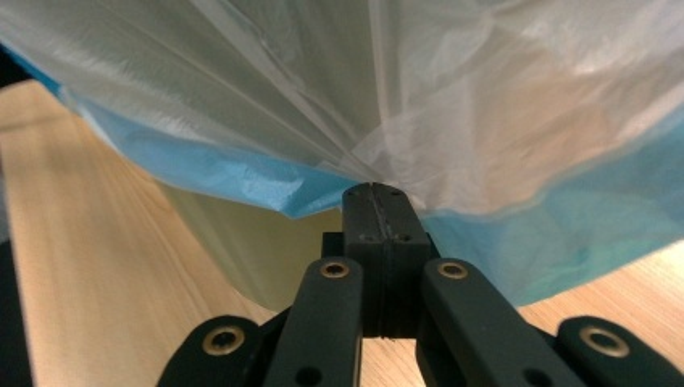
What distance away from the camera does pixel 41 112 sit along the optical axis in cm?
36.1

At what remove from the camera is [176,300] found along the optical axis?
214 mm

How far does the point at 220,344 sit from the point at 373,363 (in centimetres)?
15.4

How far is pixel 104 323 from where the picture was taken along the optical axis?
0.206 meters

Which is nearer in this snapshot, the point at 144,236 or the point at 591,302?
the point at 591,302

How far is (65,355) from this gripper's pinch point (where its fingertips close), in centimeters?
20.0

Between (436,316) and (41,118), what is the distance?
1.455 ft

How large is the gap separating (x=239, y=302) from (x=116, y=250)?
0.330 ft

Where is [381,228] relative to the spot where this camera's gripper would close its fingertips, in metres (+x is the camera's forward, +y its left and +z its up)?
(-0.029, -0.001, -0.002)

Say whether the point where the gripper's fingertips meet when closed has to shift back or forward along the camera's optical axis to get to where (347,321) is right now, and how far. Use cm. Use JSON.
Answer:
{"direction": "back", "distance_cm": 5.7}

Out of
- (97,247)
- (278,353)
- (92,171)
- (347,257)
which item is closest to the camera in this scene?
(278,353)

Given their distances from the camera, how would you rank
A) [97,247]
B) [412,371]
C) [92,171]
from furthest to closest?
[92,171], [97,247], [412,371]

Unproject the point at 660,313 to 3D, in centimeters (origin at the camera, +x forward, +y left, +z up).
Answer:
(20.6, -18.9, -7.1)

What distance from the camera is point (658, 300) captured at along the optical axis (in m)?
0.211

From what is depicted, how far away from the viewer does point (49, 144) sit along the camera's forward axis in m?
0.322

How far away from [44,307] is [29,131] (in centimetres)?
21.6

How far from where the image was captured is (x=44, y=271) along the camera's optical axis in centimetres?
23.0

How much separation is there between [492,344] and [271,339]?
0.118ft

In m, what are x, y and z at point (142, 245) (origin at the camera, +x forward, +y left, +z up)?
(0.243, 0.138, -0.037)

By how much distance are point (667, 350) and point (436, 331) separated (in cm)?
21.2

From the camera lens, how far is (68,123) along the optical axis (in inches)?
13.62

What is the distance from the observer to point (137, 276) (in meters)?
0.227

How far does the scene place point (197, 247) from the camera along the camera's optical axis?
0.241 metres

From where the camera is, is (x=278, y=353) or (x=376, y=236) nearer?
(x=278, y=353)

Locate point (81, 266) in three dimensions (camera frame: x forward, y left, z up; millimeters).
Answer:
(233, 174, -49)

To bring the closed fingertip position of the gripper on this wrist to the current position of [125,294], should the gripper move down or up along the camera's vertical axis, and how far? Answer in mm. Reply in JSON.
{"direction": "down", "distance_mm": 57}

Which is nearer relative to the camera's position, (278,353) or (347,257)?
(278,353)
